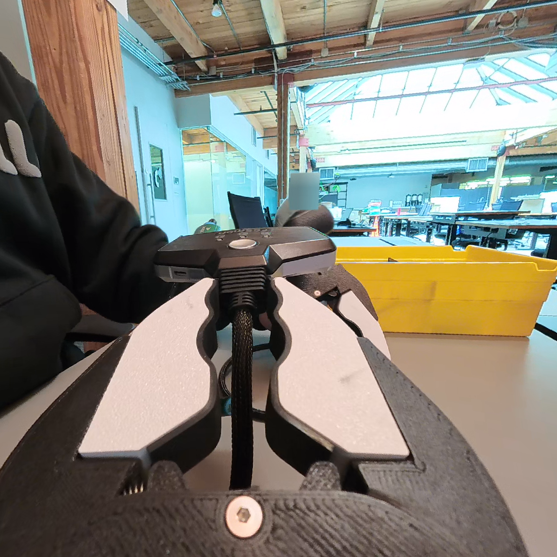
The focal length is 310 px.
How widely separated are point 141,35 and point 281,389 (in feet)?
18.69

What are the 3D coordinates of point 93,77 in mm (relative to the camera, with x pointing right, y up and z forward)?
(-498, 527, 815)

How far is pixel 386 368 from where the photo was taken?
0.09m

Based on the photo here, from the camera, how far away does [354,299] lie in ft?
1.06

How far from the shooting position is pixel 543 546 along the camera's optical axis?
16.4cm

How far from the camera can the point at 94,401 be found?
0.219 feet

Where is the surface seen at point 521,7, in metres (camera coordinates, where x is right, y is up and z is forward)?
(2.571, 2.879, 3.927)

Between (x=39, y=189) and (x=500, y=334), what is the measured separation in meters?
0.61

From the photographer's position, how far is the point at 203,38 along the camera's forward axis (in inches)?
187.52

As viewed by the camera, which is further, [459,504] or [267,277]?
[267,277]

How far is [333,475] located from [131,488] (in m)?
0.04

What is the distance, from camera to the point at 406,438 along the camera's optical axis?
6.7 centimetres

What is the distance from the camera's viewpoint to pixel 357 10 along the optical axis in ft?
14.72

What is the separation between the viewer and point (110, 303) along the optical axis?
1.382 ft

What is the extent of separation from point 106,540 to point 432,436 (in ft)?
0.21

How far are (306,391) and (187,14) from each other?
556.6cm

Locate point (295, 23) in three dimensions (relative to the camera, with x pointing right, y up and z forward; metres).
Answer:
(0.186, 3.451, 4.606)

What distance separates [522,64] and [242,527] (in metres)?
7.38

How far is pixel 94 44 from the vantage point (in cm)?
82.3
